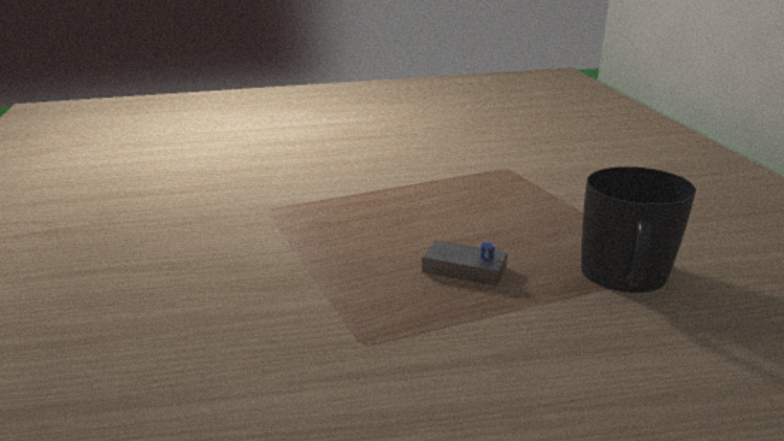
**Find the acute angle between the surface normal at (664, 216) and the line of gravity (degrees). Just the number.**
88

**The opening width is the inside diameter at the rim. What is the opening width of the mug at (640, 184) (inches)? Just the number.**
3.4

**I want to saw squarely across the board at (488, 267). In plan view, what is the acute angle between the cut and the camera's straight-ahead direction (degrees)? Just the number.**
21

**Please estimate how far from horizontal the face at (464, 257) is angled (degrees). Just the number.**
2

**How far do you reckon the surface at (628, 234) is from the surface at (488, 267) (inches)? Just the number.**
4.8

